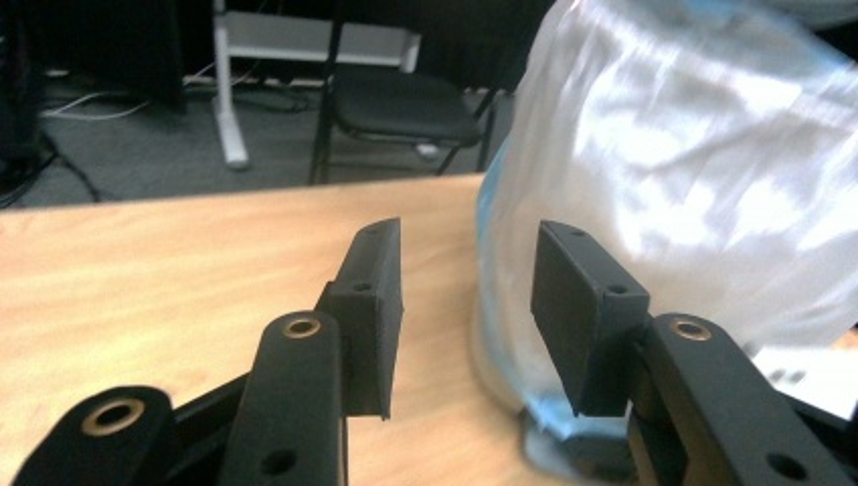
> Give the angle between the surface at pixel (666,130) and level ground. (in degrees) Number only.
65
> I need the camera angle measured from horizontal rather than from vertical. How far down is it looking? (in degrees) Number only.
38
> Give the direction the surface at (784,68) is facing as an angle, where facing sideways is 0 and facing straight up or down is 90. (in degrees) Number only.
45
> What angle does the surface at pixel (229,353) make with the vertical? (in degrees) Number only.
90
